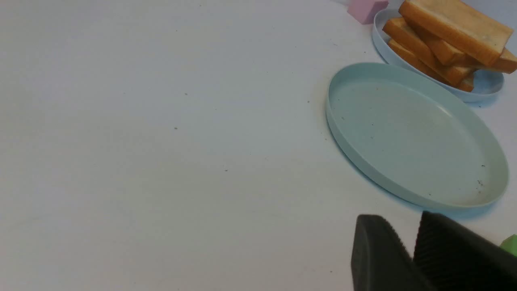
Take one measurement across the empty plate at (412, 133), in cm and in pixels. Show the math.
Actual size ≈ 18.2 cm
Edges: (329, 84), (502, 195)
Apparent size = √((502 - 329)² + (195 - 84)²) = 206 px
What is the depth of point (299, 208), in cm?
26.5
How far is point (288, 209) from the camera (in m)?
0.26
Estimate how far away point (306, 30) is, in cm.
45.1
